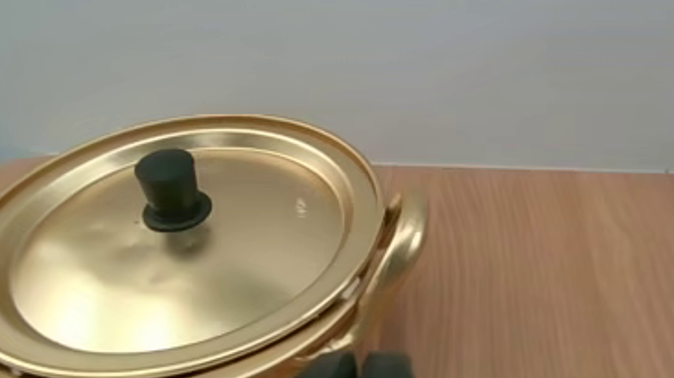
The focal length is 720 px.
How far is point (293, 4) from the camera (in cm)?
44.3
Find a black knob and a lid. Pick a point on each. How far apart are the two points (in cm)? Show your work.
Black knob: pixel (166, 176), depth ≈ 26.5 cm
Lid: pixel (166, 248), depth ≈ 26.9 cm
Difference in the image plane ≈ 2.7 cm
Depth difference = 26.9 - 26.5 = 0.4 cm
Distance = √(difference in the image plane² + depth difference²) = √(2.7² + 0.4²) = 2.7 cm
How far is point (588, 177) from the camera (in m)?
0.48
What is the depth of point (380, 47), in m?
0.46
